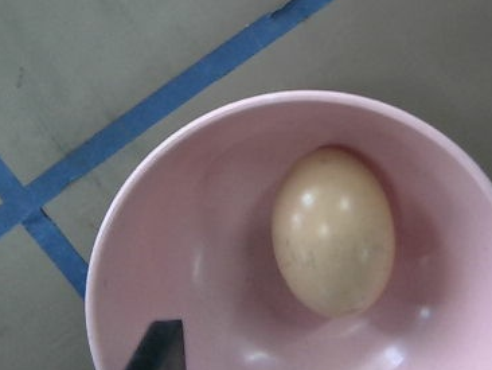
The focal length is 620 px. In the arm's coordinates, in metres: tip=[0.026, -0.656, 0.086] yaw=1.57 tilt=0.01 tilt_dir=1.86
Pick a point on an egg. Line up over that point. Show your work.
Egg: at (332, 222)
Spot straight below the gripper: (357, 267)
Gap right in the image ~ -0.008 m
Gap up in the image ~ 0.014 m
Image right, in the arm's axes = (cos(yaw), sin(yaw)) = (cos(1.57), sin(1.57)) = (0.001, 1.000)
Image up, in the arm's axes = (-sin(yaw), cos(yaw)) = (-1.000, 0.001)
Move = gap right * image right + gap up * image up = -0.008 * (0.001, 1.000) + 0.014 * (-1.000, 0.001) = (-0.014, -0.008) m
New position = tip + move = (0.026, -0.656) + (-0.014, -0.008) = (0.012, -0.664) m
Length of the move = sqrt((-0.014)**2 + (-0.008)**2) = 0.016 m
Lined up before the move (within 0.02 m)? 0.016 < 0.02, so yes
